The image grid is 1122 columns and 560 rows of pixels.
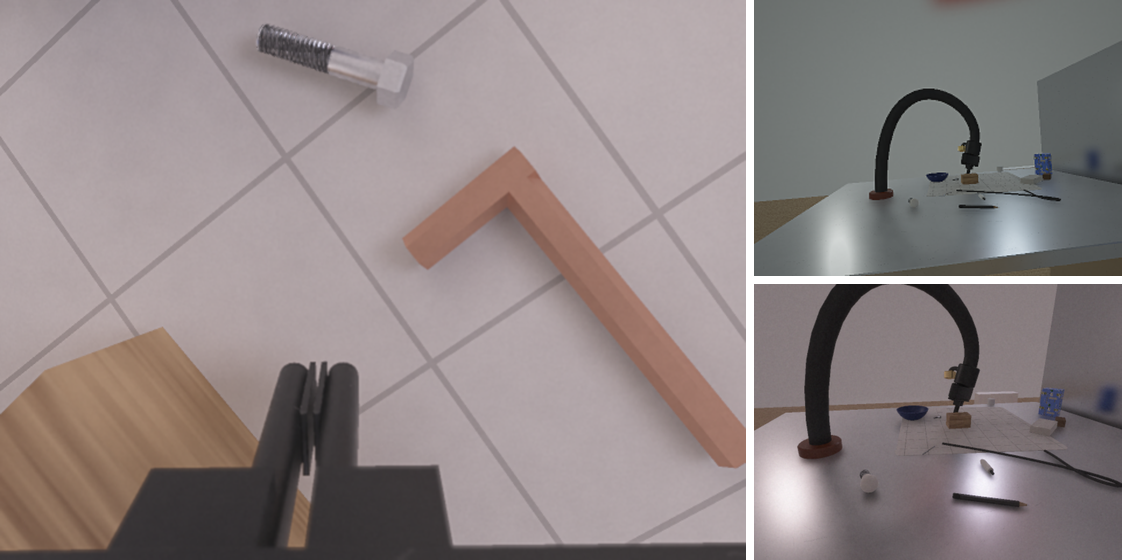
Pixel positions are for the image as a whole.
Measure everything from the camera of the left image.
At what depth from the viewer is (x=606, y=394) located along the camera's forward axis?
0.428ft

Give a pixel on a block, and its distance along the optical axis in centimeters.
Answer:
(111, 442), 11.1 centimeters

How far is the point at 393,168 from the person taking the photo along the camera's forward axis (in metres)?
0.133

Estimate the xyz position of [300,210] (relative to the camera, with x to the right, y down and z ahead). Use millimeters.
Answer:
(-16, -15, 138)

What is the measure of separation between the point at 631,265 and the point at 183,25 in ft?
0.350

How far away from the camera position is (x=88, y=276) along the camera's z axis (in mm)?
151

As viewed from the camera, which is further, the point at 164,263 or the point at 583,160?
the point at 164,263

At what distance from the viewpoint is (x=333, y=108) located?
13.4cm

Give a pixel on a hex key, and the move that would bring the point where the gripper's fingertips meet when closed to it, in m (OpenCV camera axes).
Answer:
[589, 284], offset (0.052, -0.020, -0.002)

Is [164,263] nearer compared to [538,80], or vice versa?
[538,80]

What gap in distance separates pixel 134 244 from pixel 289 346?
0.142ft

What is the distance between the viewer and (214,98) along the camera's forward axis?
13.9 cm

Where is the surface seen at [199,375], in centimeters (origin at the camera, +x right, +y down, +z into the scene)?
(-4.0, 2.2, 14.7)

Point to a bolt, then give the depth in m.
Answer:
(342, 62), 0.125 m

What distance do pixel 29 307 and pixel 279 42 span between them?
0.089 m

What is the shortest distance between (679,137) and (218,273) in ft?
0.326

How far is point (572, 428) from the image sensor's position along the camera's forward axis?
13.3 cm

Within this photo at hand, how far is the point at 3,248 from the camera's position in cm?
15.4

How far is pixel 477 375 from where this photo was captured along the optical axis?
135 millimetres
